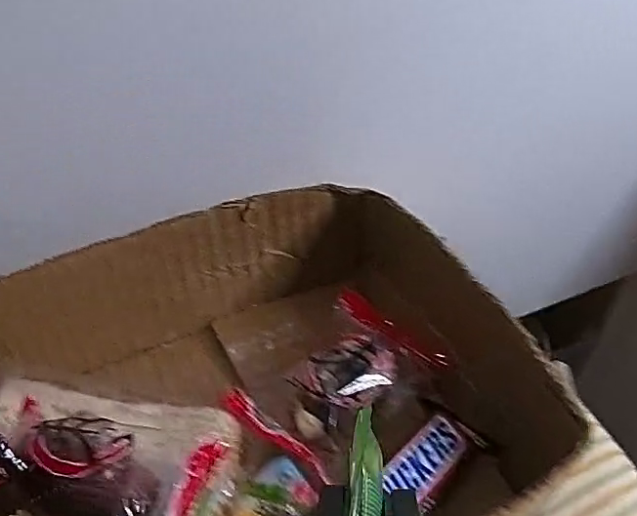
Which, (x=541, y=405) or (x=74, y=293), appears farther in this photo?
(x=74, y=293)

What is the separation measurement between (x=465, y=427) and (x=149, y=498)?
0.399 ft

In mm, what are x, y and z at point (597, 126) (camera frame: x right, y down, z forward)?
(188, -96, 377)

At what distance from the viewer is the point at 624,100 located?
37.3 cm

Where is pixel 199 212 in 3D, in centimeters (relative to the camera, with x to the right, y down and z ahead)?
(-5.2, -2.1, 26.1)

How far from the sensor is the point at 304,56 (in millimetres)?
261

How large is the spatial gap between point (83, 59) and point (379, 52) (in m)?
0.135

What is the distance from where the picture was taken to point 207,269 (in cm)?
27.4

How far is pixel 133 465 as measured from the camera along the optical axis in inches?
7.28

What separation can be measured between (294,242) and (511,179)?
168 mm

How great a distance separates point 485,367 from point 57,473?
0.539ft

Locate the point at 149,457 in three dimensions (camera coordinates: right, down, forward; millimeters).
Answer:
(-58, 66, 191)

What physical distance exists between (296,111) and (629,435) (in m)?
0.567

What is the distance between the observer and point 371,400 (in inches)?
8.75

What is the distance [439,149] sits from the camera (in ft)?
1.093

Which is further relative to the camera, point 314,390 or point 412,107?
point 412,107

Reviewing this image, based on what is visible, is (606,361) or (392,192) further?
(606,361)

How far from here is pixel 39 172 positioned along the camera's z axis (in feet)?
0.775

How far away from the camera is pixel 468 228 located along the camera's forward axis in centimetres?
38.8

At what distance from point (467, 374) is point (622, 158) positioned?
27.0cm

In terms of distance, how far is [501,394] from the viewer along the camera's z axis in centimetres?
22.3

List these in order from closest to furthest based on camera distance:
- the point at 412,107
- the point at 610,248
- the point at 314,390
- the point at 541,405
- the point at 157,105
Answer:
the point at 541,405 < the point at 314,390 < the point at 157,105 < the point at 412,107 < the point at 610,248

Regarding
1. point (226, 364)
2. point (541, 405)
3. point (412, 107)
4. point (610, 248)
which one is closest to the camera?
point (541, 405)
